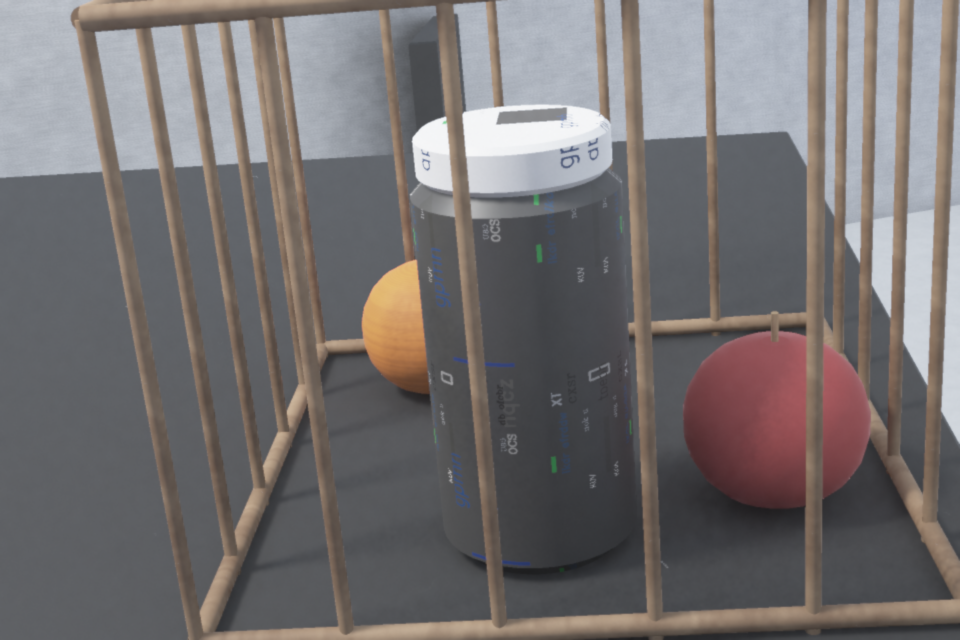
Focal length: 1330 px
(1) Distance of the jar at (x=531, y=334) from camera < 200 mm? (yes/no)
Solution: no
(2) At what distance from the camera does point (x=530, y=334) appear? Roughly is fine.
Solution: 400 mm
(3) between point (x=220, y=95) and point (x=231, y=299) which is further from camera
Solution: point (x=220, y=95)
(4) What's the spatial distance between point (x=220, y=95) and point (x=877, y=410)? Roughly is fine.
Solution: 2859 mm
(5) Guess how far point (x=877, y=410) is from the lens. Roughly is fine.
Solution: 530 mm
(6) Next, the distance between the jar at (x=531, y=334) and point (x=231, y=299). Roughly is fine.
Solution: 123 mm
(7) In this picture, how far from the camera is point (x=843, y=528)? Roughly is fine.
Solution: 447 mm
